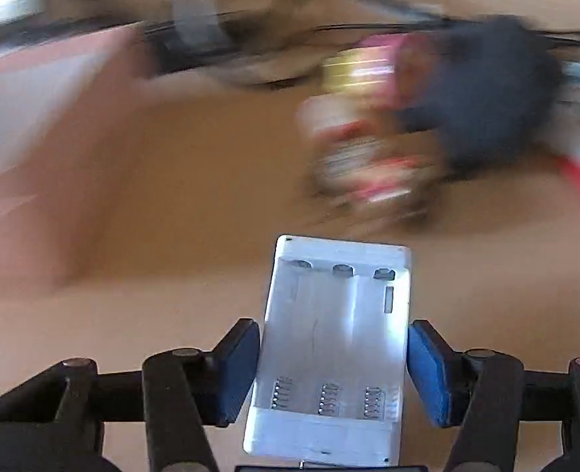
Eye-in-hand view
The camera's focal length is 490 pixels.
Prompt: How far is the point at (510, 121) from where the picture was taken?
(a) 4.5 inches
(b) 8.5 inches
(c) 16.1 inches
Response: (b)

Prompt: Can you tell how far the point at (48, 2) is from the camera?
(a) 14.1 inches
(b) 6.7 inches
(c) 29.7 inches
(d) 62.5 inches
Response: (a)

Prompt: How far from the camera would you say the point at (106, 383) is?
(a) 0.9 inches
(b) 3.4 inches
(c) 1.7 inches
Response: (b)

Prompt: I need to know: is the point at (347, 345) over 8 inches from the camera?
(a) No
(b) Yes
Response: (a)

Prompt: Could you estimate how far the point at (202, 266) is from the camera?
(a) 37.9 inches
(b) 9.1 inches
(c) 14.6 inches
(d) 23.5 inches
Response: (b)

Prompt: So is the point at (44, 183) further from the camera than 4 inches, would you say?
(a) Yes
(b) No
Response: (a)

Prompt: What distance is there between the point at (510, 121) and the point at (202, 266)?
(a) 6.3 inches
(b) 3.3 inches
Response: (a)

Prompt: Depth estimate for the point at (202, 333), please.
(a) 37.6 inches
(b) 7.9 inches
(c) 17.3 inches
Response: (b)

